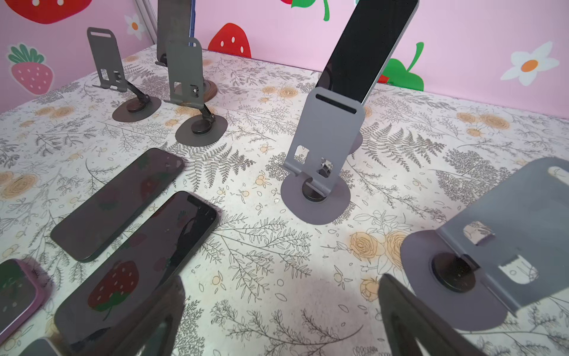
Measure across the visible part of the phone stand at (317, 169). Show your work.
True size: about 13.3 cm
Endpoints: (309, 223), (331, 91)
Apparent size = sqrt((331 - 309)^2 + (223 - 91)^2) = 134 px
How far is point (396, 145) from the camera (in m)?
0.303
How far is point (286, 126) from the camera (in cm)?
34.1
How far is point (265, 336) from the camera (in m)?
0.165
